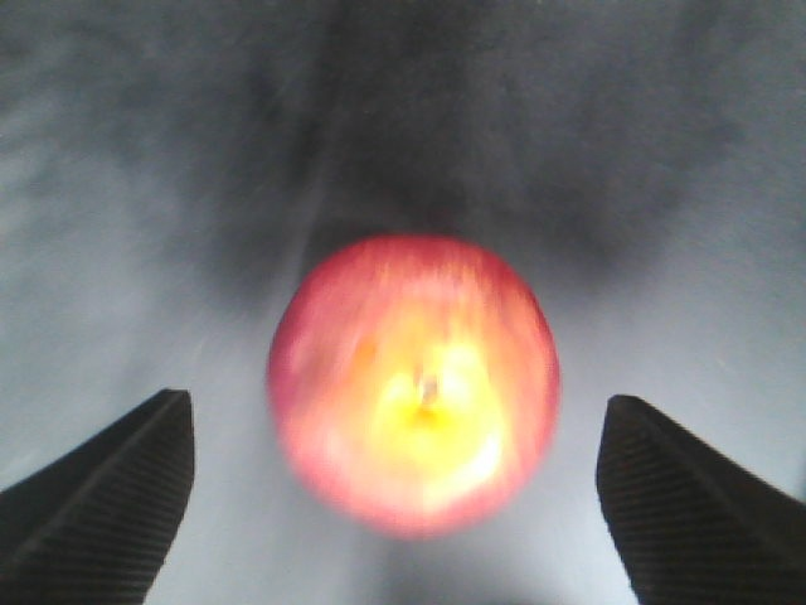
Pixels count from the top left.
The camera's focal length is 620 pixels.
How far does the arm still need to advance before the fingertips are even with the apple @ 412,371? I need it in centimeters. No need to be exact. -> About 3 cm, forward only.
